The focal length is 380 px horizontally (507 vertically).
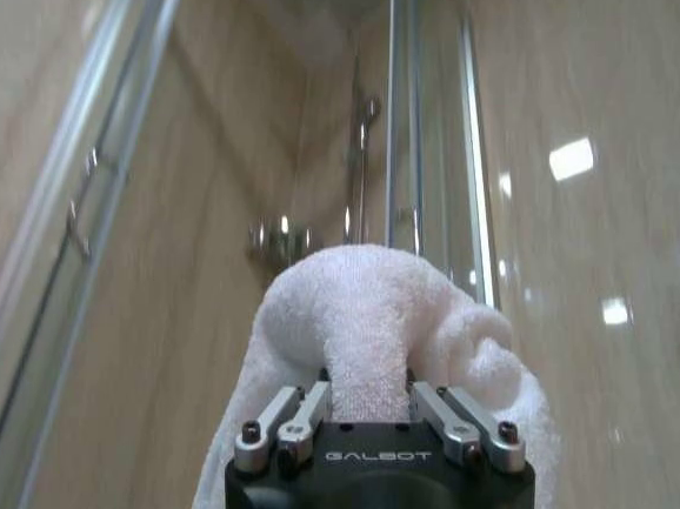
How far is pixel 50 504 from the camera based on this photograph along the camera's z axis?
2.771 feet

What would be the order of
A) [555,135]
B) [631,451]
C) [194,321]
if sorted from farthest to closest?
1. [194,321]
2. [555,135]
3. [631,451]

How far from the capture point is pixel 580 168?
40.45 inches

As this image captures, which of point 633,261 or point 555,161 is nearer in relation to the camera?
point 633,261

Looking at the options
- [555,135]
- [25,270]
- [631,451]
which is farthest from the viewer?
[555,135]

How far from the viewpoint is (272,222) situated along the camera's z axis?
1649mm

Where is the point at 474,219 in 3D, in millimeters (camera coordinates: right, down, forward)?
(396, -78, 1111)

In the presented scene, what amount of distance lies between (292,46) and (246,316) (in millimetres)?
1015

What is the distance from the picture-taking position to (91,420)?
969mm

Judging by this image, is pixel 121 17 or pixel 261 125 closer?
pixel 121 17

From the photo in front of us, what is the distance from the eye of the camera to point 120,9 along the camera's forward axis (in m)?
1.23

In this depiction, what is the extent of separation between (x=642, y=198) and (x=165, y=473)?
4.584 feet

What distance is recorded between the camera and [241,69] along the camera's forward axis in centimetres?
166.4

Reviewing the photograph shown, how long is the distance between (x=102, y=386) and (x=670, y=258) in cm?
139.1

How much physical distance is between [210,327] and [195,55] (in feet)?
2.54

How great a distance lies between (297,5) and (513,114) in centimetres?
98.5

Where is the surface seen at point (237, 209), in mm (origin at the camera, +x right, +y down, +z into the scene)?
(-407, -135, 1532)

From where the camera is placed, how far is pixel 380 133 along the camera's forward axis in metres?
1.49

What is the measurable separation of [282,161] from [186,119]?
479mm

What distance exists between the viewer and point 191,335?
4.197ft

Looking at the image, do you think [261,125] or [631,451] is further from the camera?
[261,125]

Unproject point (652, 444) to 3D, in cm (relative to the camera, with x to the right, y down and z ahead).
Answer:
(62.8, 28.7, 75.3)

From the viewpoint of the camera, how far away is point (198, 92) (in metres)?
1.46
